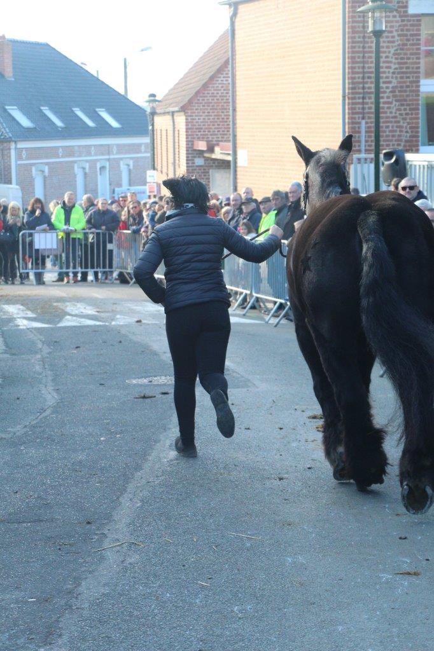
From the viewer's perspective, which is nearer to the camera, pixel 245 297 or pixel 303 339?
pixel 303 339

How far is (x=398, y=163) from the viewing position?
1420 cm

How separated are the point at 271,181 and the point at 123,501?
19.2 metres

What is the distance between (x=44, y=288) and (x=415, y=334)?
53.1 feet

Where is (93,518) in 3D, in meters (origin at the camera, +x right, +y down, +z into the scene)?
(-0.73, 1.14, 5.61)

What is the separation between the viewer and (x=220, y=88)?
39.1m

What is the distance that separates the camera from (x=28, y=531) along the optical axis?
540 centimetres

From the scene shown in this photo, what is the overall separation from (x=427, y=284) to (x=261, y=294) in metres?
10.3

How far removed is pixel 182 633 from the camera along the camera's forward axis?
13.2 ft

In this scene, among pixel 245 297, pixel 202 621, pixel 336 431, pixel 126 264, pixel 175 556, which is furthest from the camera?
pixel 126 264

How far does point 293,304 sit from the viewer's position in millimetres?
6484

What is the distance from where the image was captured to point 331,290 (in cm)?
565

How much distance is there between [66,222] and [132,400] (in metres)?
13.8

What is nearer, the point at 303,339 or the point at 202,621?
the point at 202,621

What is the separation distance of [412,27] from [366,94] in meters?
1.73

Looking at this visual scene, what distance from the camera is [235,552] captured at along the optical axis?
4.99 meters

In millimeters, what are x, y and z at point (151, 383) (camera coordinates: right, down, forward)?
(-694, 607, 10047)

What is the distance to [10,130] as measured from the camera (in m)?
56.5

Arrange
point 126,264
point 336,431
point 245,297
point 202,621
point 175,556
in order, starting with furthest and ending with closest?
point 126,264
point 245,297
point 336,431
point 175,556
point 202,621

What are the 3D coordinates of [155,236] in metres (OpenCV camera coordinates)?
(-0.44, -0.63, 6.77)

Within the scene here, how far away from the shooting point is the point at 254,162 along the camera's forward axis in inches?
998

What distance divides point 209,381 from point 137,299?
12.1 metres

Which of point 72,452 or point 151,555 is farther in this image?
point 72,452
